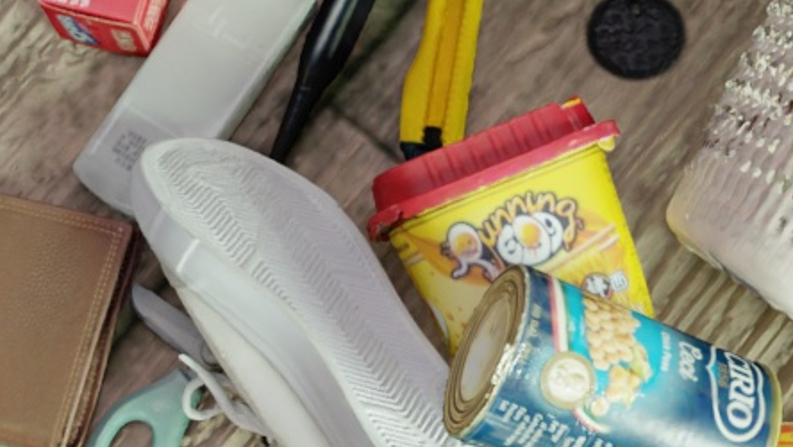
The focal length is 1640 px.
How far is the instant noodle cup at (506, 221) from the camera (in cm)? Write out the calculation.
Edges: (369, 235), (615, 186)
Actual span ≈ 11.3 cm
Apparent span = √((615 − 369)² + (235 − 186)²) = 251 px
Depth = focal length × actual span / apparent span = 1640 × 11.3 / 251 = 73.8 cm
